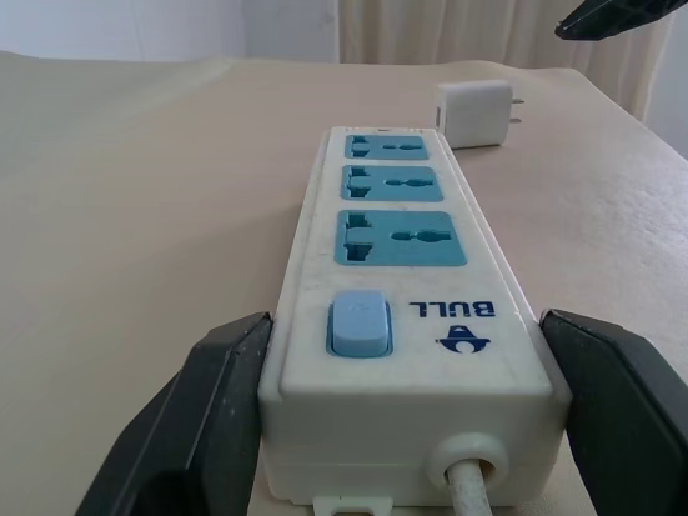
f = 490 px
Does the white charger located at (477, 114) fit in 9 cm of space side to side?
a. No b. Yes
b. Yes
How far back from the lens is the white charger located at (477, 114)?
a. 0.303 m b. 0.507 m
a. 0.303 m
